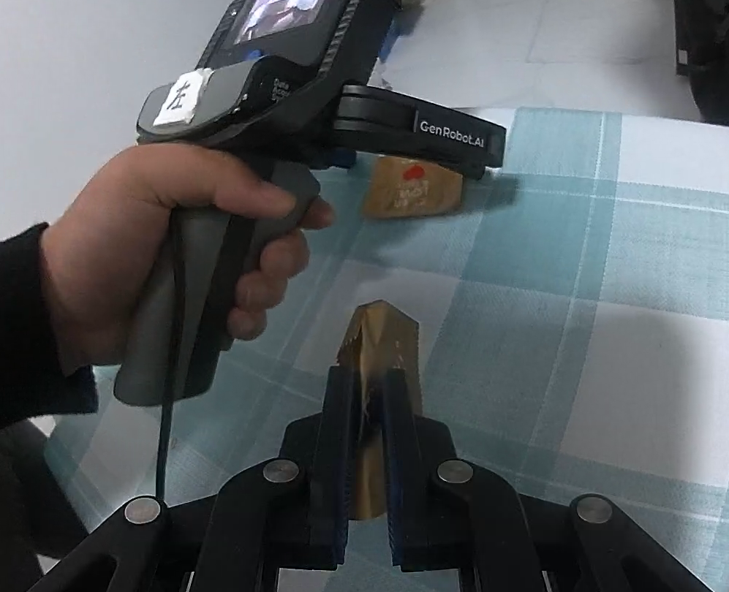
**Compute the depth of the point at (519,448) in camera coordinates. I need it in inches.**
6.4 inches.

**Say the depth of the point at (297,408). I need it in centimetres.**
21.9 centimetres.

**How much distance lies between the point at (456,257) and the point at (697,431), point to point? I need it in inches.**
5.6 inches.

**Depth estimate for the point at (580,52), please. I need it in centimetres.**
85.6 centimetres.

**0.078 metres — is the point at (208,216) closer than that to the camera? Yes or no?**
No.

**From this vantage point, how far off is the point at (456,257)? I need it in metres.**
0.222 metres.

